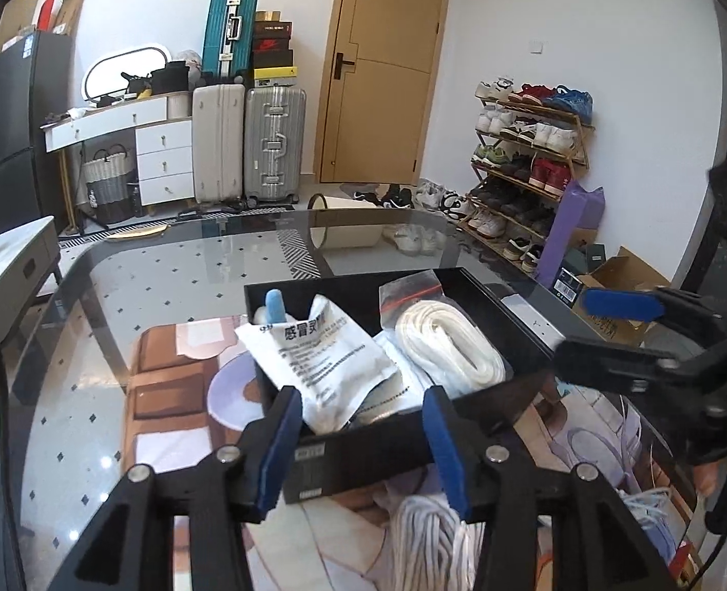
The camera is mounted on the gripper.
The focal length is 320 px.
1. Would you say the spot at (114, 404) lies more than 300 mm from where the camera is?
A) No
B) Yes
A
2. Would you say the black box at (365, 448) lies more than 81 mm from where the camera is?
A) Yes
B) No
A
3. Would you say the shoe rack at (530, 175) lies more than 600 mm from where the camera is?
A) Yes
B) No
A
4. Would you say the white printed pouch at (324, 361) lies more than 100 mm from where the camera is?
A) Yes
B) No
A
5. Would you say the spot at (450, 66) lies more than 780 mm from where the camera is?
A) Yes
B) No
A
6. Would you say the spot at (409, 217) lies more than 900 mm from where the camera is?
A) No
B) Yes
A
